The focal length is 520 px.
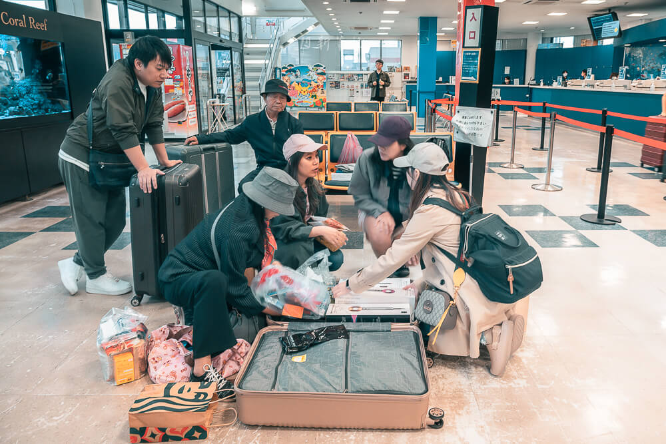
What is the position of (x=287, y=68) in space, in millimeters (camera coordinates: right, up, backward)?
(-1441, 4858, -16578)

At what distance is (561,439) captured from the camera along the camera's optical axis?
82.9 inches

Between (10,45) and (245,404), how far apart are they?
6193 millimetres

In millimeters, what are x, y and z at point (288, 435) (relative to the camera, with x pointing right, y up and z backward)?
(-182, -877, -2160)

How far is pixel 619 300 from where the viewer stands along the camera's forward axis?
345cm

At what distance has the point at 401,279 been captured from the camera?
3.31 m

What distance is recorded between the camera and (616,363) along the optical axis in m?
2.68

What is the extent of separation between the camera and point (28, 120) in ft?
21.4

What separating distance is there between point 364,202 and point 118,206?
5.61ft

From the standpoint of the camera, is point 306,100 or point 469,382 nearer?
point 469,382

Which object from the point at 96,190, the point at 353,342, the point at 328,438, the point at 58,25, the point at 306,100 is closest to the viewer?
the point at 328,438

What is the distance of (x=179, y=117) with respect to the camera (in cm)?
1234

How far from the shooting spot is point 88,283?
143 inches

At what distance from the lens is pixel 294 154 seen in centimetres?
323

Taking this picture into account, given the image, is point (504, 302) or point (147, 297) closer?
point (504, 302)

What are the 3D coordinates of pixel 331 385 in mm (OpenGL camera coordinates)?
(-7, -676, -2166)

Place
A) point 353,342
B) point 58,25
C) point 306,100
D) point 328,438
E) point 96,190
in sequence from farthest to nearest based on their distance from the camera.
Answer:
point 306,100
point 58,25
point 96,190
point 353,342
point 328,438

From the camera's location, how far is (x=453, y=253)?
2545 mm

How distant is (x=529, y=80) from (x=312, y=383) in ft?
84.7

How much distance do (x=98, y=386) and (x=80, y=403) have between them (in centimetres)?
14

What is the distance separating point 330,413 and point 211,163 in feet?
9.21

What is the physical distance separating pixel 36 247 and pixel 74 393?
2.69 m

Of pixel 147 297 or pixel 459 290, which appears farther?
pixel 147 297
